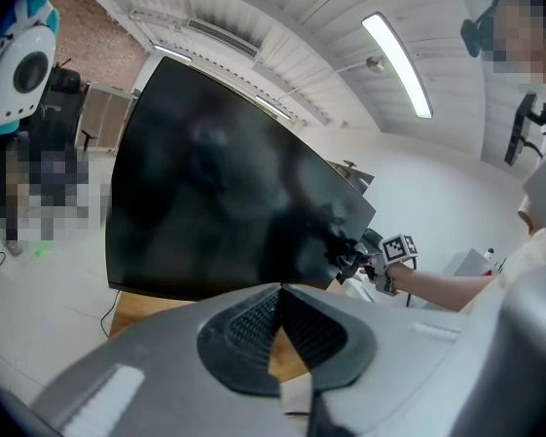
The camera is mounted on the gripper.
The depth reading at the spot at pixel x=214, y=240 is 8.7in.
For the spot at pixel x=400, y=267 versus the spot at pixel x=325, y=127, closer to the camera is the spot at pixel x=400, y=267.
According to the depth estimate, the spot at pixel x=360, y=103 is 68.3in from the camera.
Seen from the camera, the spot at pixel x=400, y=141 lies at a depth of 70.2in.
